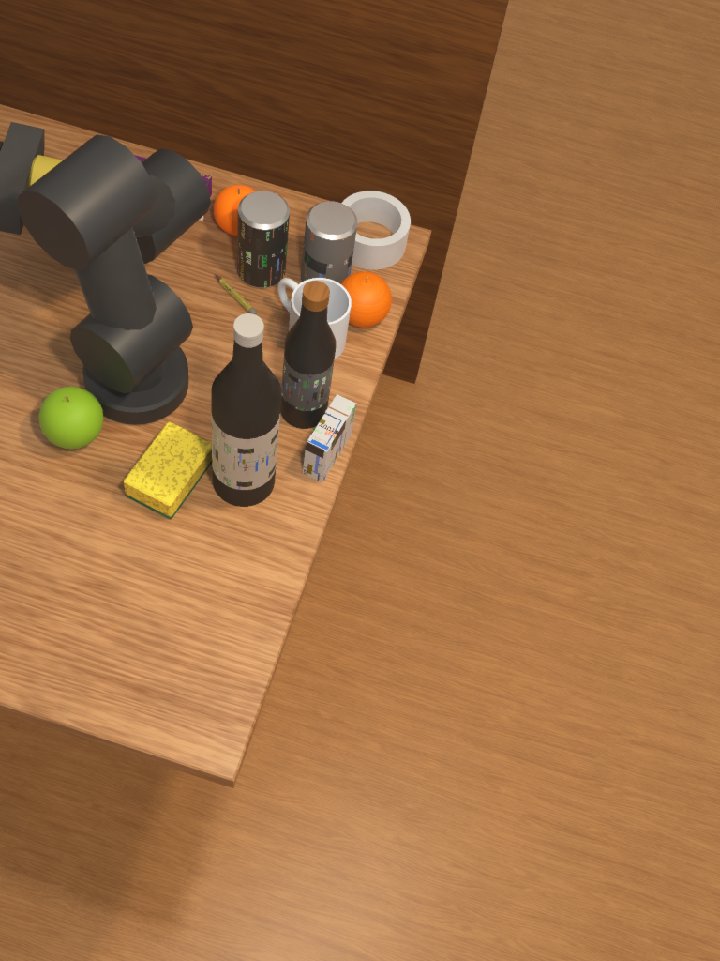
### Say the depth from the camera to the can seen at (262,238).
I'd estimate 1.5 meters.

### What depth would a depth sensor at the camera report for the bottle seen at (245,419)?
Close to 1.3 meters.

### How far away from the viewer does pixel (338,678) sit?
It's roughly 2.1 meters from the lens.

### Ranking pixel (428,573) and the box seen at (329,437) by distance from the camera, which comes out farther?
Pixel (428,573) sits farther back.

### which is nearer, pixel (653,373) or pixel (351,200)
Pixel (351,200) is closest.

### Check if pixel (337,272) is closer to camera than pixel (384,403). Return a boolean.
True

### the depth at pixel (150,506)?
Pixel (150,506) sits about 1.4 meters away.

